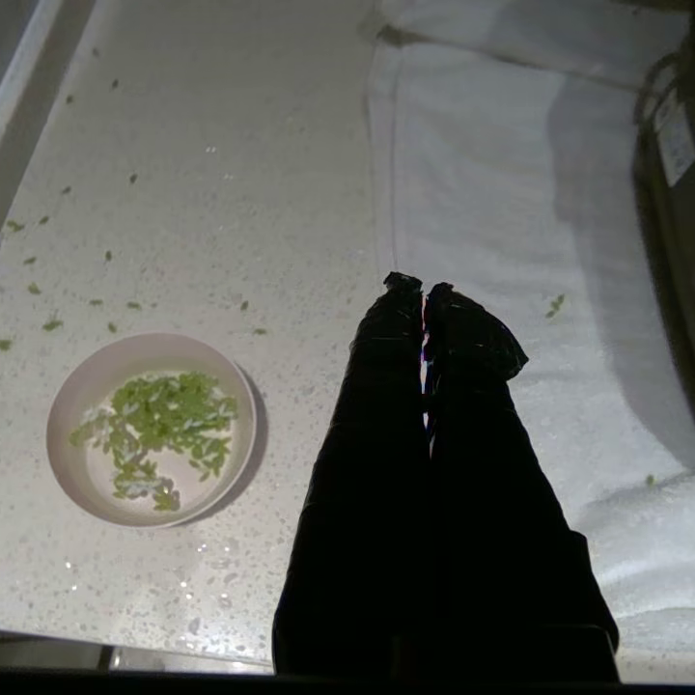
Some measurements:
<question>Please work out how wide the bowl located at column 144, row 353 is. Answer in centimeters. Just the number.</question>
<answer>12.0</answer>
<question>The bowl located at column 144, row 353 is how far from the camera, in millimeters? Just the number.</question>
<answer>399</answer>
